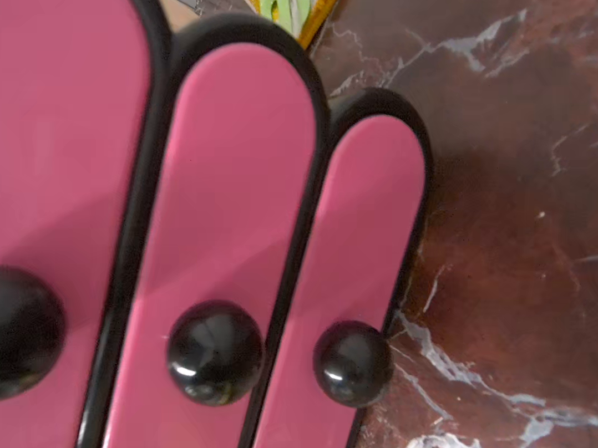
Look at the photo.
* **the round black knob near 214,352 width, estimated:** 1.2 inches.
